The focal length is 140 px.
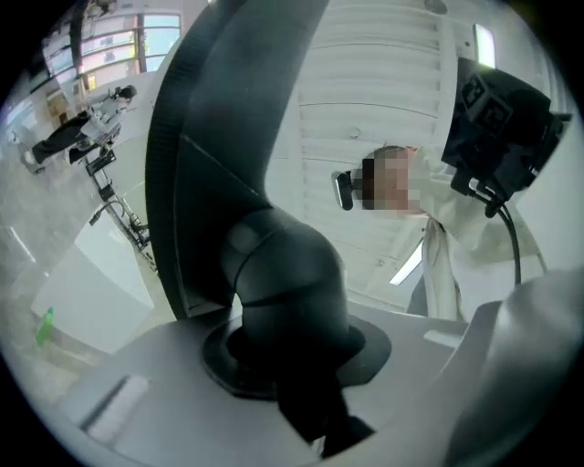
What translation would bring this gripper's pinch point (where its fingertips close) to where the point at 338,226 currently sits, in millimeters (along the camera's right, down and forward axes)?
(822, -135, 2205)

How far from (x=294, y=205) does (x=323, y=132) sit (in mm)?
1237

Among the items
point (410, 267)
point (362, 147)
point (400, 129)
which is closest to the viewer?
point (400, 129)

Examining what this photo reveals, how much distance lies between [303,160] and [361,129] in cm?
92.6

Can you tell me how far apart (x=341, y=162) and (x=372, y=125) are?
0.61 m

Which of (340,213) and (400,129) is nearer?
(400,129)

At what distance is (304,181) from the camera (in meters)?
2.15

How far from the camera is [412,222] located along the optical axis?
1540mm

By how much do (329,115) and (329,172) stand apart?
76.4 cm

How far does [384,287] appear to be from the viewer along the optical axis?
100.84 inches

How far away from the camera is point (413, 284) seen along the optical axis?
2076 mm

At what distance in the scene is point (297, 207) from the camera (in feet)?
7.88

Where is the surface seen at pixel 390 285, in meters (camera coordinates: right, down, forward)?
(2.091, 1.157, 2.442)

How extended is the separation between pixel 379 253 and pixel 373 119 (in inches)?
79.60

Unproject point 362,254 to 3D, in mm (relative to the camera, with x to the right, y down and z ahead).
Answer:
(1328, 421, 2376)

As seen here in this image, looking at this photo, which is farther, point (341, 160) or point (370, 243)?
point (370, 243)

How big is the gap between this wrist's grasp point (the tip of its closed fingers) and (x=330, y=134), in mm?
1974

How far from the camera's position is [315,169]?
1.93 metres

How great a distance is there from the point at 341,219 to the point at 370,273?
4.485ft

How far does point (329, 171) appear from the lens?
1830 millimetres

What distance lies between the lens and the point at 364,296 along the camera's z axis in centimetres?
309.7

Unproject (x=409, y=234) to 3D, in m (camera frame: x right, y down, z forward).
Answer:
(1.731, 0.051, 1.662)

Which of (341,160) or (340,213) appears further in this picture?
(340,213)

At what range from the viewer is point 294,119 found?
1.57 meters

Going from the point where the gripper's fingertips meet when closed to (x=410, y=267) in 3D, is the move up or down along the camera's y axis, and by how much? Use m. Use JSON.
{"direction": "down", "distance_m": 0.522}

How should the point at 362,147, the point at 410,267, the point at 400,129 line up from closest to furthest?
the point at 400,129 → the point at 362,147 → the point at 410,267
